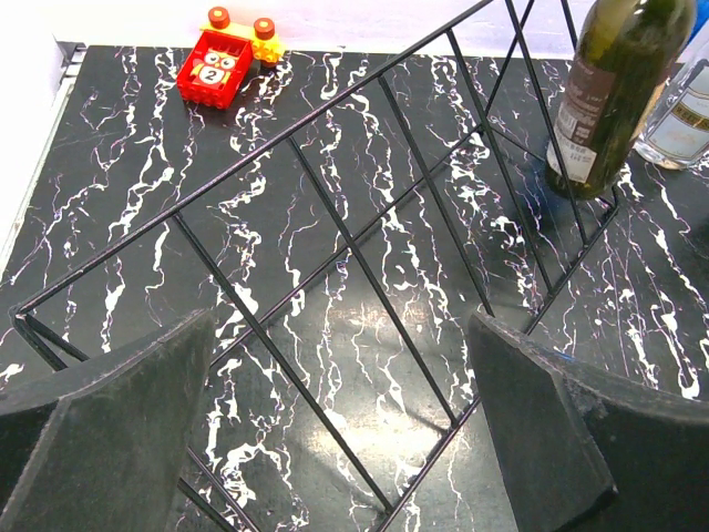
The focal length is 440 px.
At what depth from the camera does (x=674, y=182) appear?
1.825 feet

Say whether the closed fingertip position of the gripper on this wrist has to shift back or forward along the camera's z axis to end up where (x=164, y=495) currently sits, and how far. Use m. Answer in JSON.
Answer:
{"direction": "back", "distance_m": 0.040}

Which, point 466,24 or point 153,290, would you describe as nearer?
point 153,290

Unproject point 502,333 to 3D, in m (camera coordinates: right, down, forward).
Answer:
(0.043, 0.018, 0.120)

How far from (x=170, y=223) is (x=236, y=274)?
99mm

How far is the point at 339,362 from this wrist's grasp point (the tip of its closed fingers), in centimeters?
26.3

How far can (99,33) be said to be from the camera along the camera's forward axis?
60.8 cm

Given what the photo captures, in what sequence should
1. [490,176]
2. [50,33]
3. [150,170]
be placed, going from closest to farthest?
[150,170] → [490,176] → [50,33]

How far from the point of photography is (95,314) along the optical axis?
408mm

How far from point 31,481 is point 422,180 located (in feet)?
1.65

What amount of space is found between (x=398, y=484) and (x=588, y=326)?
0.25 meters

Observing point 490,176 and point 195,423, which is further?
point 490,176

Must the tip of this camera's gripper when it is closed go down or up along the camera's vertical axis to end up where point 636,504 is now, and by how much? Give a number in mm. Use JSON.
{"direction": "down", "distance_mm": 19}

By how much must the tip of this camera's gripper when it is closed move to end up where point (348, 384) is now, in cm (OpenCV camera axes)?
(0.4, 8.5, 24.4)

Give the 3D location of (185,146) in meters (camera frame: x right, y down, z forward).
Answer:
(-0.195, -0.149, 0.525)

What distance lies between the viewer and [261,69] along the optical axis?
60.9cm

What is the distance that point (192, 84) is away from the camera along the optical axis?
0.54 m

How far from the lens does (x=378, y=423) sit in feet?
1.24

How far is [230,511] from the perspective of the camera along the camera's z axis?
335 millimetres

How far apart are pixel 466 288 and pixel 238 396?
0.25 meters

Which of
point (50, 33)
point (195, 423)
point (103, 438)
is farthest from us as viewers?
point (50, 33)

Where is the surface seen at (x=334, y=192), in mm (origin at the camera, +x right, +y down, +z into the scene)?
(-14, -90, 505)

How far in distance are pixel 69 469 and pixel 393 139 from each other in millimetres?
537

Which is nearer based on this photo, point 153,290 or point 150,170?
point 153,290

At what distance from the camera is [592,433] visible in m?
0.08

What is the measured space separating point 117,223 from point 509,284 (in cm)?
42.2

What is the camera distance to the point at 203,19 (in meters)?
0.60
